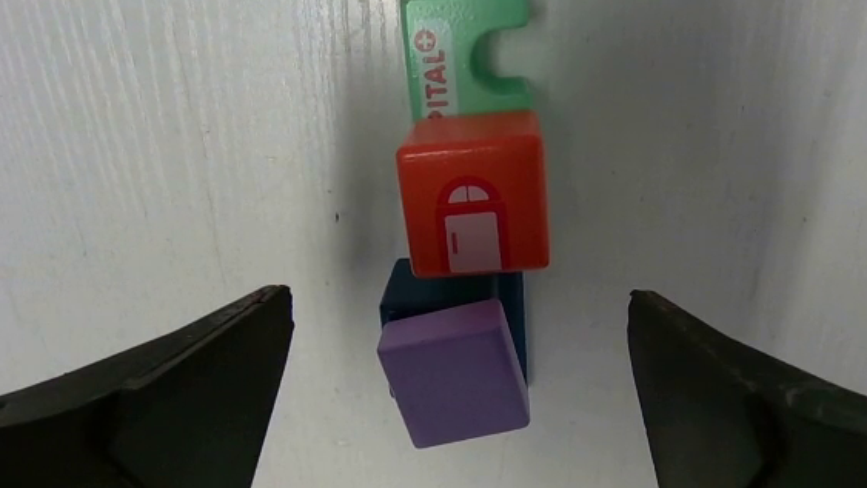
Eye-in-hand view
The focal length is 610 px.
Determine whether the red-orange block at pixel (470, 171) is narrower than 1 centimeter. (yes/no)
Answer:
no
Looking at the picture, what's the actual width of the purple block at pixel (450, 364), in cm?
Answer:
approximately 3.1 centimeters
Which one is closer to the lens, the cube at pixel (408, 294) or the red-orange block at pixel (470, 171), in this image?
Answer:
the red-orange block
